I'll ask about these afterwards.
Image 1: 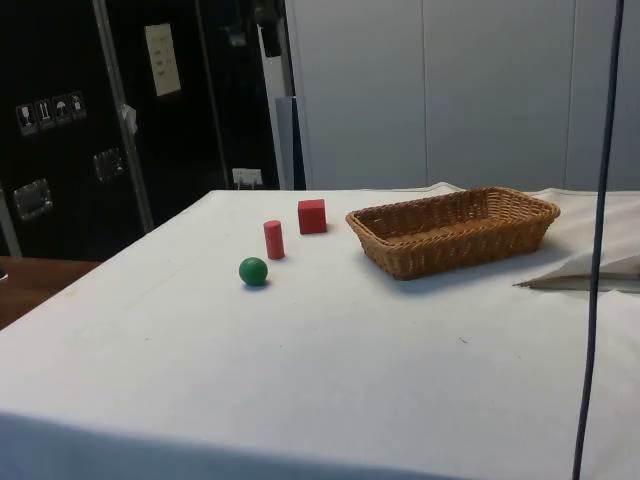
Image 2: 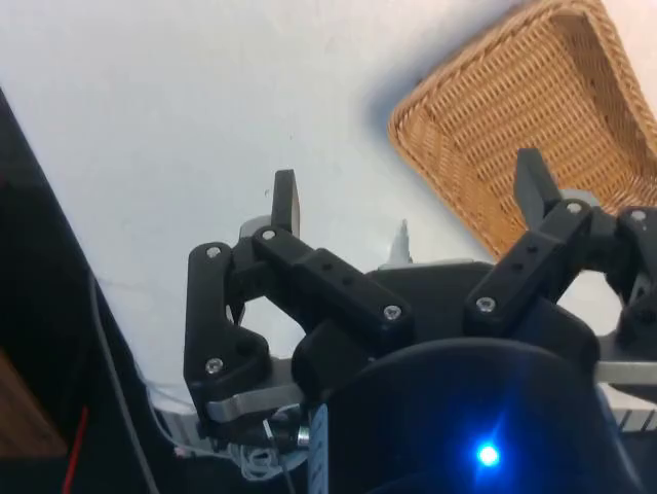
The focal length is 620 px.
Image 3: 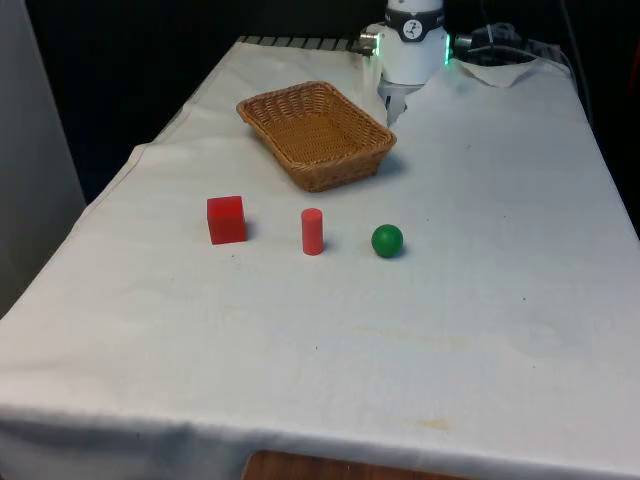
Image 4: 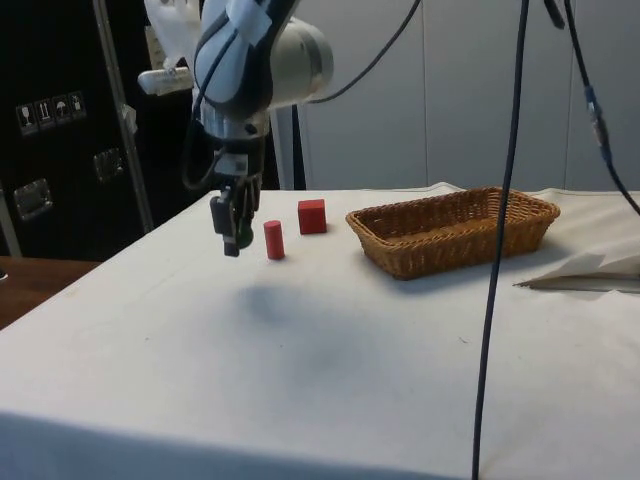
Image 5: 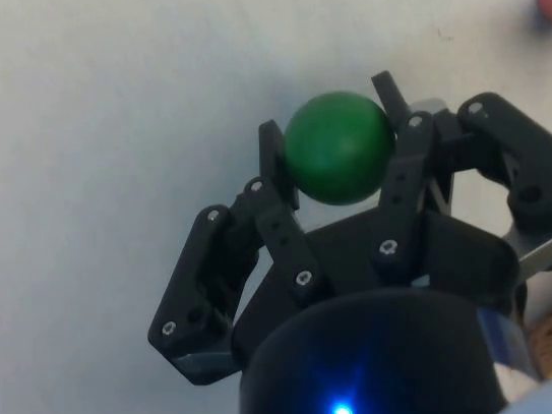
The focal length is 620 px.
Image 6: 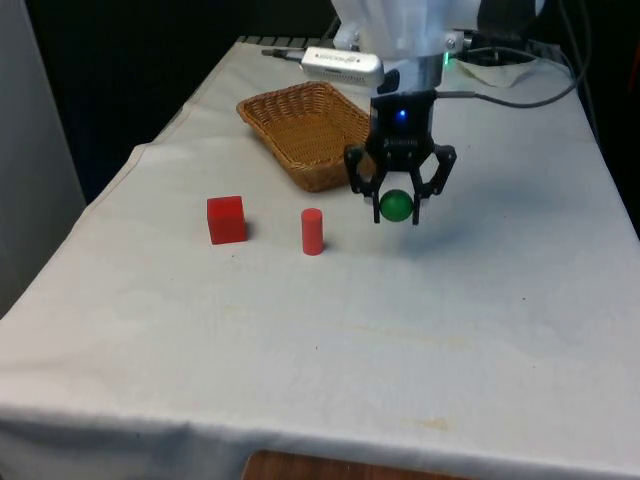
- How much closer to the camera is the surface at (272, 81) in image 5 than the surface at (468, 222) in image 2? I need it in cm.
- 30.8 centimetres
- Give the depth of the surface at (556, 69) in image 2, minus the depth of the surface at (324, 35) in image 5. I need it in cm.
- 26.5 centimetres
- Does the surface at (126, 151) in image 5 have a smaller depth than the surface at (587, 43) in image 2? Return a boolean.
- true
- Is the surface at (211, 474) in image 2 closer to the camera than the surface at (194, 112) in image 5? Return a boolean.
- false
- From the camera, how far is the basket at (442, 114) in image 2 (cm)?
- ~59.2 centimetres
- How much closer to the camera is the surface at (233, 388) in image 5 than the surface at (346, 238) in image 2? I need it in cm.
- 27.8 centimetres
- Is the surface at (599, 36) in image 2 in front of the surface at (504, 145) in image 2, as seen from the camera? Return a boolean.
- true
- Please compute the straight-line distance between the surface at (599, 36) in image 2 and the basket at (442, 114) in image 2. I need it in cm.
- ~15.0 centimetres
